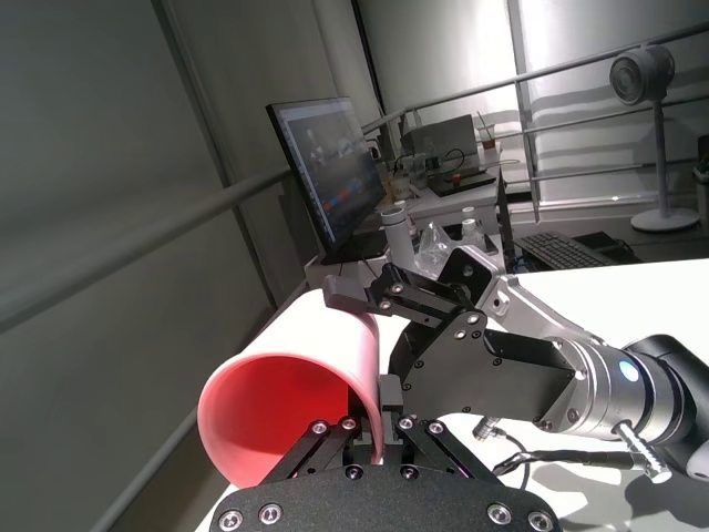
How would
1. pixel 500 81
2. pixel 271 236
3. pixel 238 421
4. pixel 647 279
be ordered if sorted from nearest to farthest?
pixel 238 421
pixel 647 279
pixel 271 236
pixel 500 81

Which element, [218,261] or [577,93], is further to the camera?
[577,93]

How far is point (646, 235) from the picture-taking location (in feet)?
8.061

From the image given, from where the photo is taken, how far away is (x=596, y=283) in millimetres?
637

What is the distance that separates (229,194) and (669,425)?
0.942 metres

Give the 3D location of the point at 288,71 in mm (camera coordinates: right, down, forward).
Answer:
(-277, -862, 1924)

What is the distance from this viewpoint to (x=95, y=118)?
0.958 metres

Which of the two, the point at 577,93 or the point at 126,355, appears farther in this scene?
the point at 577,93

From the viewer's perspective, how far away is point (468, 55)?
9.546ft

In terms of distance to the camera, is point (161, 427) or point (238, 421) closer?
point (238, 421)

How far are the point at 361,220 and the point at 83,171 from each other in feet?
2.364

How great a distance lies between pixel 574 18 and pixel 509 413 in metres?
3.057

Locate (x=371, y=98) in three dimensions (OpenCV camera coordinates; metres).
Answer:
(0.153, -1.228, 3.182)

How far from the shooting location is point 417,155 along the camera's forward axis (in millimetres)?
1866

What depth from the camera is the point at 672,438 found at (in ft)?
0.842

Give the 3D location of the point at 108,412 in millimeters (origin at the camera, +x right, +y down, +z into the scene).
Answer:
(-490, 298, 868)

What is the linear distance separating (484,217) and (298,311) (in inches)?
54.15

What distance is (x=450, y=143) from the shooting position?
2229 mm

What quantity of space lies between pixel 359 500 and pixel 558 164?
3279 millimetres

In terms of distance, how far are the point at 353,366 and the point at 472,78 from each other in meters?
3.216

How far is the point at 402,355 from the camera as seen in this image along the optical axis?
0.228 metres

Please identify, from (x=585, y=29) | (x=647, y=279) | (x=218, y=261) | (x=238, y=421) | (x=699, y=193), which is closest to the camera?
(x=238, y=421)

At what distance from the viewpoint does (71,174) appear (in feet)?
2.895
